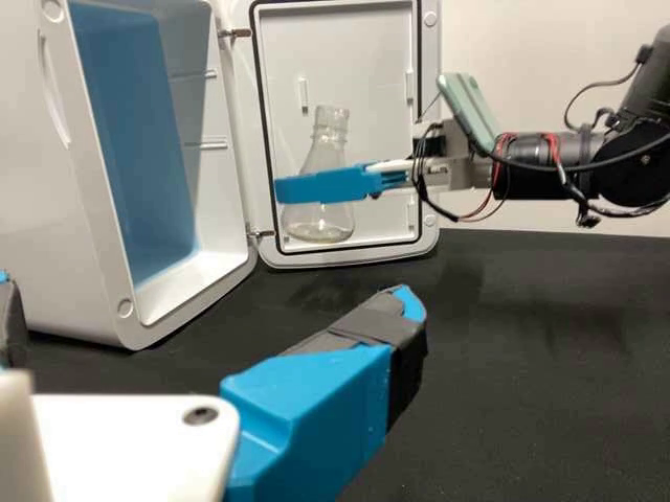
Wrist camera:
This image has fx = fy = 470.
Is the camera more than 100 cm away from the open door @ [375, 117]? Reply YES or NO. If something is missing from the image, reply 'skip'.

NO

